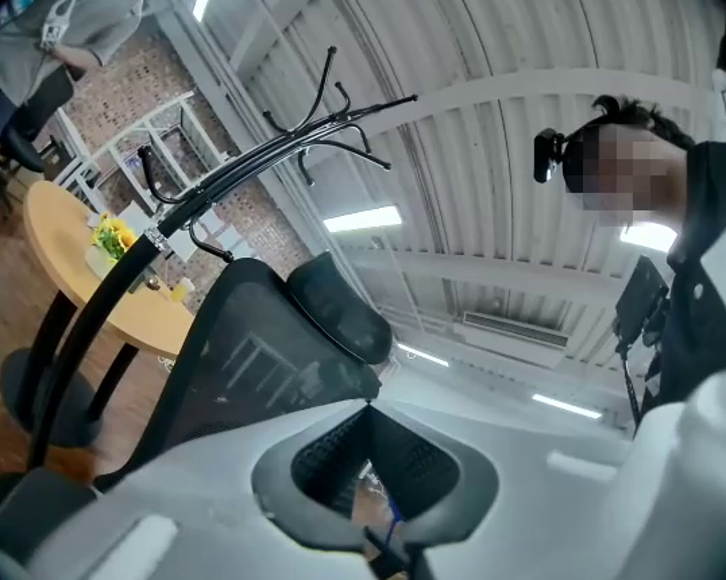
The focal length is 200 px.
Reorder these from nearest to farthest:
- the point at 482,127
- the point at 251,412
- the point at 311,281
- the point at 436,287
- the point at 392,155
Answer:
the point at 251,412, the point at 311,281, the point at 482,127, the point at 392,155, the point at 436,287

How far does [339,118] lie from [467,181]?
152.0cm

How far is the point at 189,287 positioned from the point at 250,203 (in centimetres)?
191.5

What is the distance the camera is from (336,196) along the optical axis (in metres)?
2.306

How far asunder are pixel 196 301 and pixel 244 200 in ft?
4.263

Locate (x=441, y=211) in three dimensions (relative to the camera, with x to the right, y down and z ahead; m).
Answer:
(0.756, -0.763, 1.829)

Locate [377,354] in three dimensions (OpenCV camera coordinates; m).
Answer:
(0.033, 0.151, 0.465)

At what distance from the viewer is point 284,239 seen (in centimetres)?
255.8

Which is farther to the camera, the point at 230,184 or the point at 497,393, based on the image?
the point at 497,393

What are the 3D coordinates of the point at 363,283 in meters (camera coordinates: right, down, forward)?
(0.012, -0.099, 3.346)

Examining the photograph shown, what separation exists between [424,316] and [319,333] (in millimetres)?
2827

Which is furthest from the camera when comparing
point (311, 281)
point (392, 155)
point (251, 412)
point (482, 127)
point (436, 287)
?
point (436, 287)

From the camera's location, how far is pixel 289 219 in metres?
2.512

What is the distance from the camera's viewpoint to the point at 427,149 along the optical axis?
1490mm

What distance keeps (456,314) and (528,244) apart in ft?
4.581

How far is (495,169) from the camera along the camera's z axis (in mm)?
1289

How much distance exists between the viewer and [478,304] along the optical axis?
234.6cm

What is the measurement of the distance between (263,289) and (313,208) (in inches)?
94.83

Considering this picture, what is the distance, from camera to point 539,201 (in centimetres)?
123.3

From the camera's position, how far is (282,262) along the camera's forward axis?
2.564 metres

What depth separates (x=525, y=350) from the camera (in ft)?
6.659

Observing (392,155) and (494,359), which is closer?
(392,155)

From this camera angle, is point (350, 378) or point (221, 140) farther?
point (221, 140)
